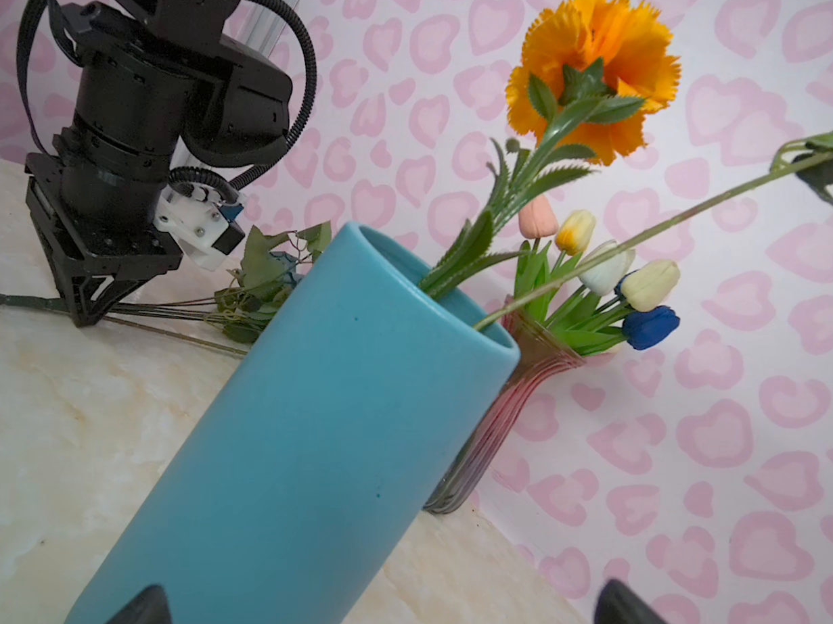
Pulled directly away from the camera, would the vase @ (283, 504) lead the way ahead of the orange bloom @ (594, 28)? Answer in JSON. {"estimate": "no"}
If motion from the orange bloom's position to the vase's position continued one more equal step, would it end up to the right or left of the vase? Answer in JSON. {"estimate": "left"}
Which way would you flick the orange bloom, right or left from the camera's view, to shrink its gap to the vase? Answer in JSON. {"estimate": "left"}
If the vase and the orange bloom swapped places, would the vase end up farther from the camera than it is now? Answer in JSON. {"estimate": "yes"}
